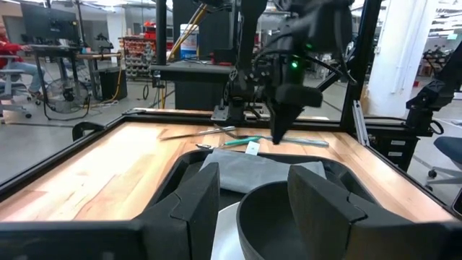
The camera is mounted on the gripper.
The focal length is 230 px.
- By how much, and which way, is the bowl seen at column 281, row 224 off to the side of the gripper?
- right by 5.9 cm
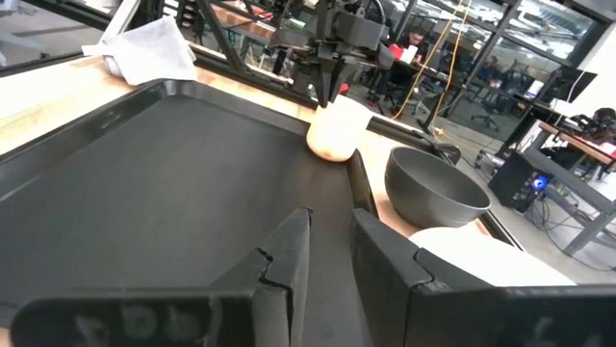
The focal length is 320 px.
- By how much, and which way, is the mug off to the side of the gripper?
- right by 3.9 cm
